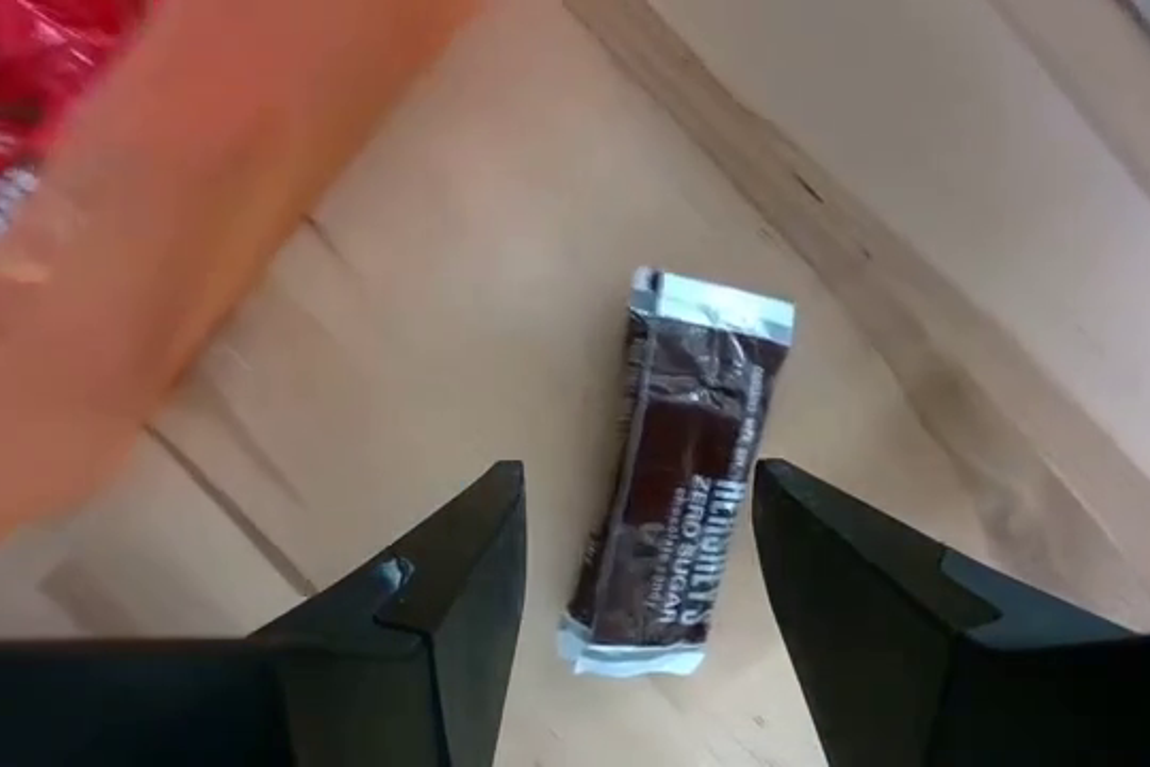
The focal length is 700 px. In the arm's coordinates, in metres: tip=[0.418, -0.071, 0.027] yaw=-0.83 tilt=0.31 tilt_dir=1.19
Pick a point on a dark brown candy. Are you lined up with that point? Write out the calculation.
Dark brown candy: at (680, 463)
Where the gripper would land: (663, 475)
Gap right in the image ≈ 0.003 m
Gap up in the image ≈ 0.002 m
Image right, in the arm's axes = (cos(yaw), sin(yaw)) = (cos(-0.83), sin(-0.83)) = (0.675, -0.738)
Image up, in the arm's axes = (-sin(yaw), cos(yaw)) = (0.738, 0.675)
Move = gap right · image right + gap up · image up = 0.003 · (0.675, -0.738) + 0.002 · (0.738, 0.675) = (0.004, -0.001) m
Target = tip + move = (0.418, -0.071) + (0.004, -0.001) = (0.422, -0.072) m
Distance to move = √(0.004² + (-0.001)²) = 0.004 m
Lined up (within 0.02 m)? 0.004 < 0.02, so yes
